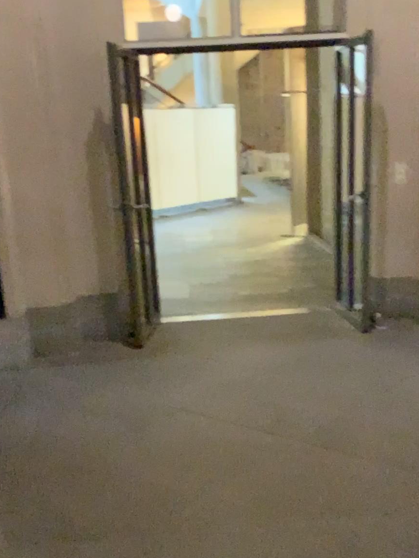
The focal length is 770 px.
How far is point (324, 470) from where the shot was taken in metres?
3.49

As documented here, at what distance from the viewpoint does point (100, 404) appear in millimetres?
4533

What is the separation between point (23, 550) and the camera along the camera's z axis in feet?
9.59

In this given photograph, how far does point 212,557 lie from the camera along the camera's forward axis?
2810 mm

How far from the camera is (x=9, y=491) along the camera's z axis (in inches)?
136

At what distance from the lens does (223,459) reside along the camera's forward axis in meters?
3.68

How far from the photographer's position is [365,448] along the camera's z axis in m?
3.71
